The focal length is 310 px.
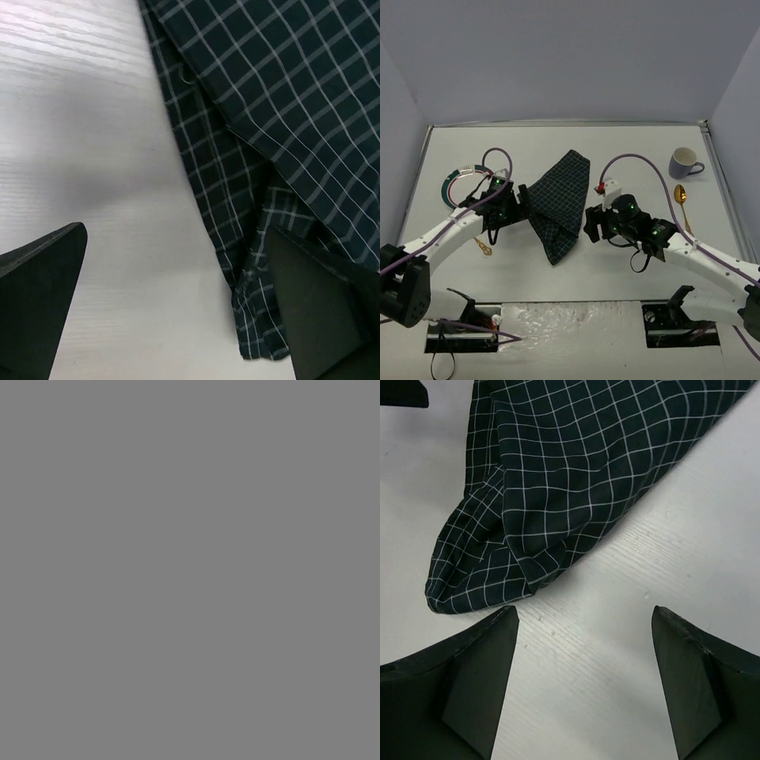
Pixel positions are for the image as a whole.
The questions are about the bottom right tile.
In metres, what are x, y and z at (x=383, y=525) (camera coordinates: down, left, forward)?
(-0.044, 0.185, 0.315)

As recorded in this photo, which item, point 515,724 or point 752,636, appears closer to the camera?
point 752,636

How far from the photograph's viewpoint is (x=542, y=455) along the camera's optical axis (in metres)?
0.251

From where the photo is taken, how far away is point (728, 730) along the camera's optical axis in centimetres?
6.6

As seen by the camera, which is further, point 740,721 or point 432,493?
point 432,493

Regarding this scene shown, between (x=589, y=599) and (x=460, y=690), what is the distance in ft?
0.599

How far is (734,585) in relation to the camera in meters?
0.237

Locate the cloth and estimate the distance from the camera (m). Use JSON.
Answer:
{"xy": [578, 482], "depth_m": 0.251}

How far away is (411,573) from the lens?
304mm

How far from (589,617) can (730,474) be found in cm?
16.2

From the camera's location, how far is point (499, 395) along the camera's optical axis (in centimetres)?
27.8

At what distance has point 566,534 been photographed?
24.3 centimetres

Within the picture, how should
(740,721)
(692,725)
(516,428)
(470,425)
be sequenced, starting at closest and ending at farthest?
(740,721) < (692,725) < (516,428) < (470,425)

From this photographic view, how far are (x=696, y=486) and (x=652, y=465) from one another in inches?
1.60

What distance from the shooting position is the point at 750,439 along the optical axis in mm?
239

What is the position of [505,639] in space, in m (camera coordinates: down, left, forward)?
(0.029, 0.027, 0.130)

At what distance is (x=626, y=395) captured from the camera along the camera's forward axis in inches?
9.83

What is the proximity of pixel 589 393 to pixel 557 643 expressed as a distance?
213 millimetres
